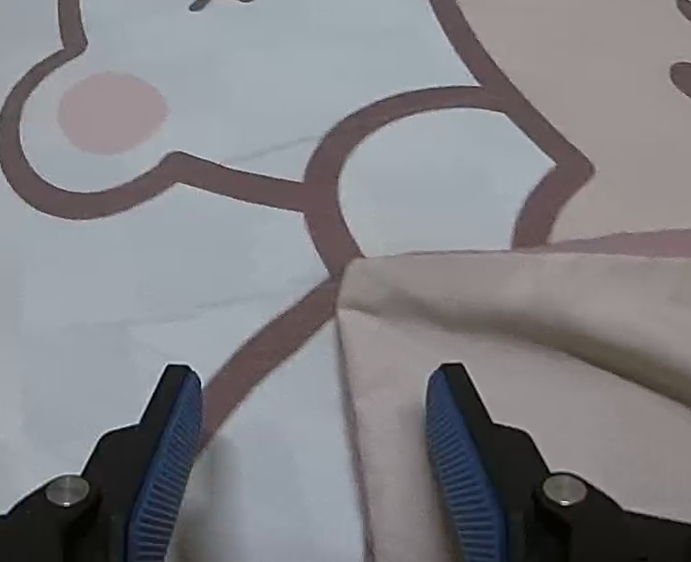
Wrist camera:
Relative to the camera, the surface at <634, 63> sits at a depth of 203 millimetres.
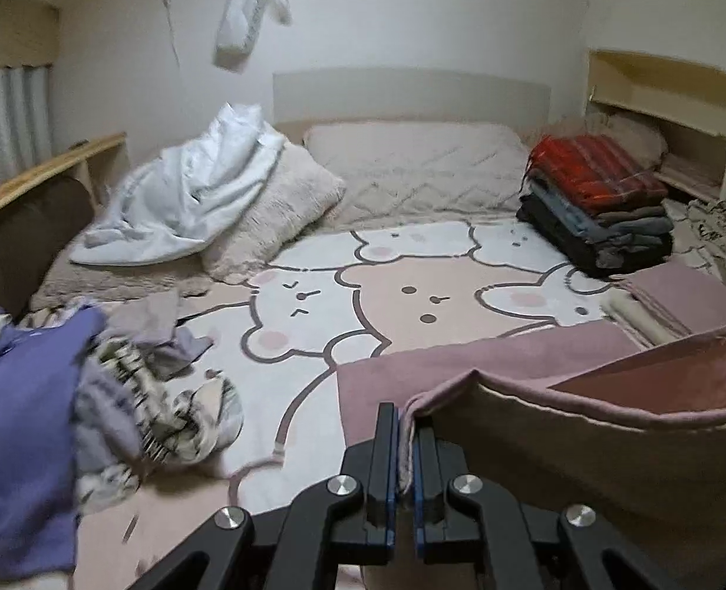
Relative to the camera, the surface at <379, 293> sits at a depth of 618 millimetres.
